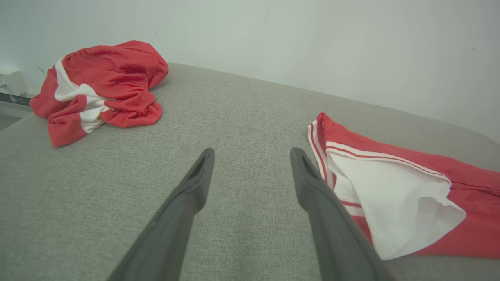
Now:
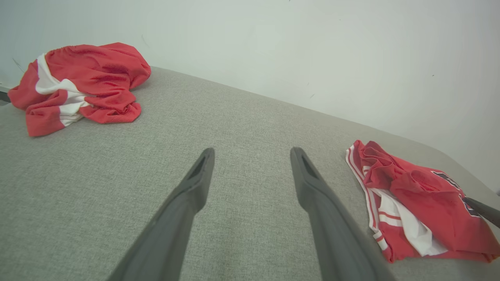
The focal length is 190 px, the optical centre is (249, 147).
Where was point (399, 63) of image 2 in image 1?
[436, 38]
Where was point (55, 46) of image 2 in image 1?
[73, 49]
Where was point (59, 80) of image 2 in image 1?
[78, 85]
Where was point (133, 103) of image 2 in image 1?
[154, 103]
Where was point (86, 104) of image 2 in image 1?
[107, 108]
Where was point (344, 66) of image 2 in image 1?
[373, 45]
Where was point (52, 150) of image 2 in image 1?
[77, 160]
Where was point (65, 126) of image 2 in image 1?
[88, 133]
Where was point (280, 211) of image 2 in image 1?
hidden
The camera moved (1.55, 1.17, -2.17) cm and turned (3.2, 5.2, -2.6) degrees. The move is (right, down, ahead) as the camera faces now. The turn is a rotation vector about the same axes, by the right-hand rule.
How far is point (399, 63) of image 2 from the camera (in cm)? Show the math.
Match in image 1: (436, 38)
Lens distortion: too large to triangulate
Depth by eye ~ 61.3 cm
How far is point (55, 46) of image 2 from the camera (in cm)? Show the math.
Match in image 1: (73, 49)
Lens distortion: too large to triangulate
Depth by eye ~ 57.2 cm
